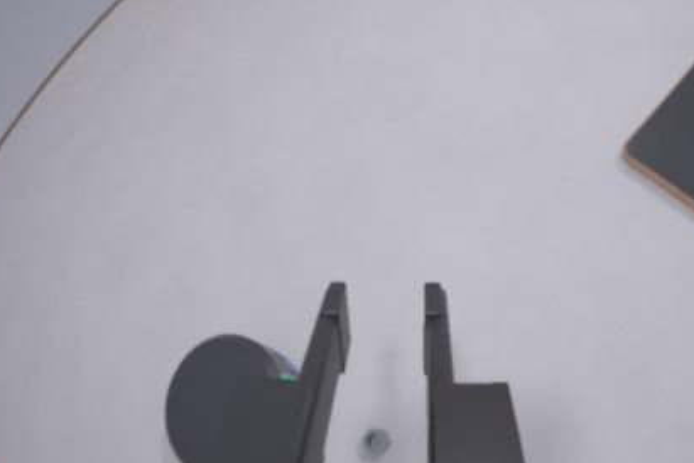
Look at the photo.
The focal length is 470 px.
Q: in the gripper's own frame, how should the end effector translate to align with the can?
10.1 cm left, 8.9 cm down.
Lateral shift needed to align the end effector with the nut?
0.6 cm left.
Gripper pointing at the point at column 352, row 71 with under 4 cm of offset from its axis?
No.
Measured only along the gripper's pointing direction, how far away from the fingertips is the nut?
About 3.4 cm.
